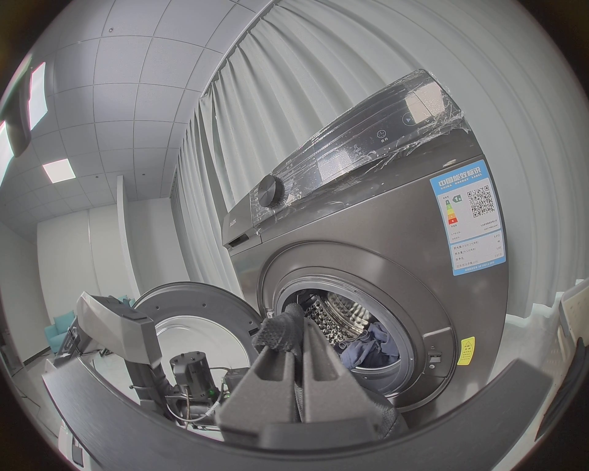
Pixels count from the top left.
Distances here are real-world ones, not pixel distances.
Measured point to point, the spot at pixel <205, 133> and the spot at pixel <384, 279> are 208.7 cm apart.
From the spot at pixel <337, 242> to the spot at pixel <178, 163> it is 344.3 cm.
The estimated depth of the spot at pixel <169, 291> from the camera is 31.8 cm.
